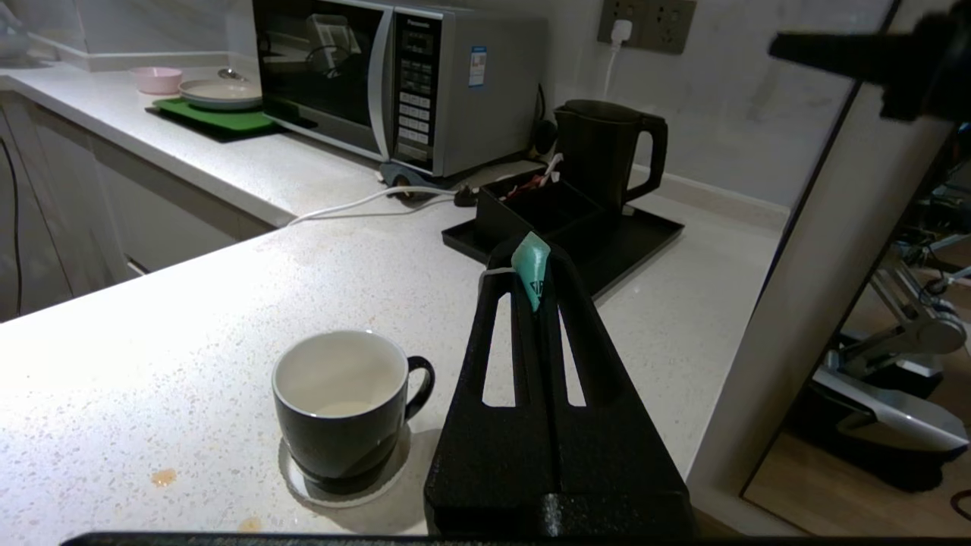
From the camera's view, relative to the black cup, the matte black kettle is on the right.
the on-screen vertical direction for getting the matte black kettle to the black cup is down
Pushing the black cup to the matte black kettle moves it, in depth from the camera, farther
